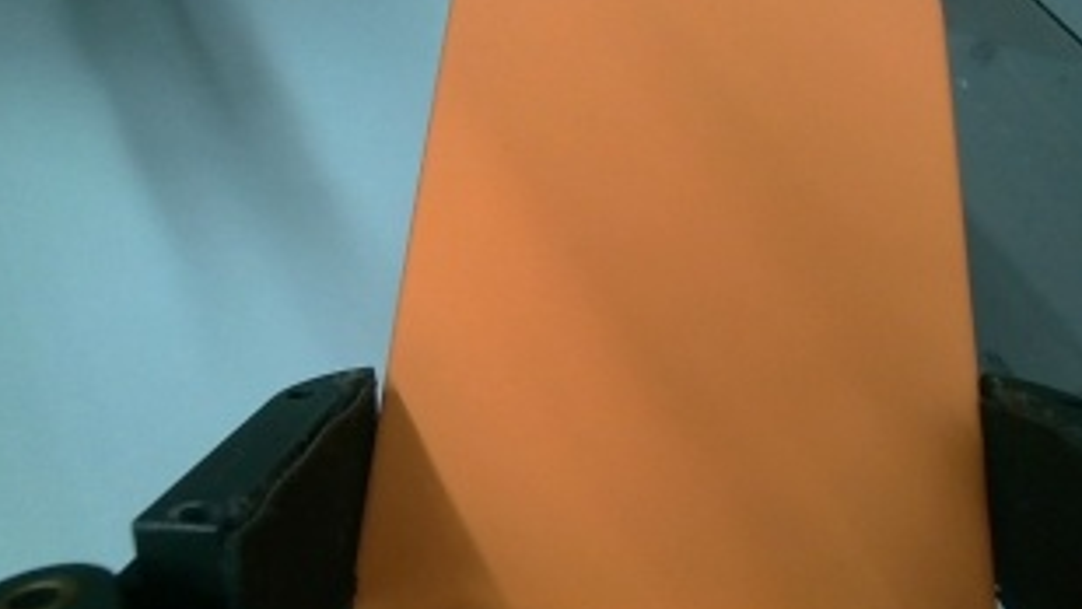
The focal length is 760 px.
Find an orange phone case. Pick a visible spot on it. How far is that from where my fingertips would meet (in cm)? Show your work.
Where the fingertips would meet: pixel (654, 397), depth: about 11.2 cm
Orange phone case: pixel (674, 523), depth: about 8.1 cm
Forward = object depth - fingertip depth = 8.1 - 11.2 = -3.1 cm
Right of the fingertips: about 0.0 cm
Down from the fingertips: about 1.1 cm
Distance = sqrt(forward^2 + right^2 + down^2) = sqrt((-3.1)^2 + 0.0^2 + 1.1^2) = 3.3 cm
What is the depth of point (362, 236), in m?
0.210
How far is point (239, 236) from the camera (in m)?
0.212
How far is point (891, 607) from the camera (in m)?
0.079
